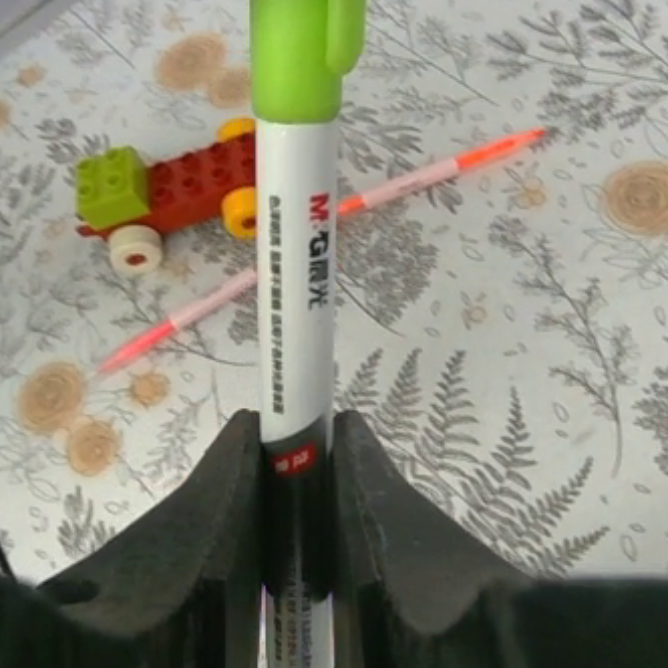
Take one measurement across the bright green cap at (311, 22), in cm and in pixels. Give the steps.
Actual size ≈ 1.3 cm
Opposite edges: (250, 22), (365, 22)
Size in the image = 365 - 250 = 115 px
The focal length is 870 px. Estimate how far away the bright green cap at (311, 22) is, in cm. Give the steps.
Depth = focal length * actual size / size in the image = 870 * 1.3 / 115 = 9.8 cm
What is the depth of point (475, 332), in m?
0.387
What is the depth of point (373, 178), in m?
0.444
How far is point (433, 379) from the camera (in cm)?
38.3
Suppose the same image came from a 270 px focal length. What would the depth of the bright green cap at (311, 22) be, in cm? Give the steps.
Depth = focal length * actual size / size in the image = 270 * 1.3 / 115 = 3.1 cm
